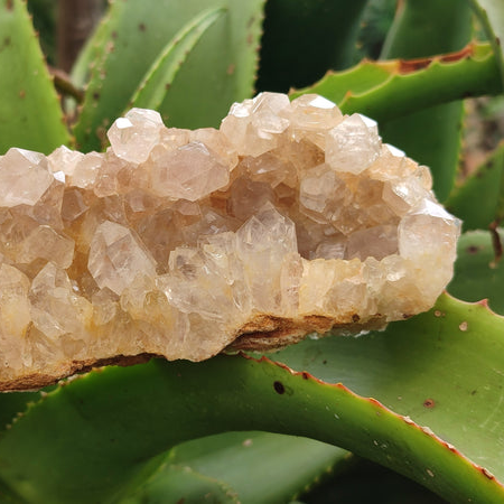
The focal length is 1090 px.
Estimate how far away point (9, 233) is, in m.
0.317
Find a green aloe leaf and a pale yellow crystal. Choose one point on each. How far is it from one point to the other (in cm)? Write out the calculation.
Green aloe leaf: at (410, 82), depth: about 39.3 cm
Pale yellow crystal: at (173, 241), depth: about 32.4 cm
Difference in the image plane: about 10.4 cm
Depth difference = 39.3 - 32.4 = 6.9 cm
Distance = sqrt(difference in the image plane^2 + depth difference^2) = sqrt(10.4^2 + 6.9^2) = 12.5 cm
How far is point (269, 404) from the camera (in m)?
0.309
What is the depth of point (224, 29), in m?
0.432
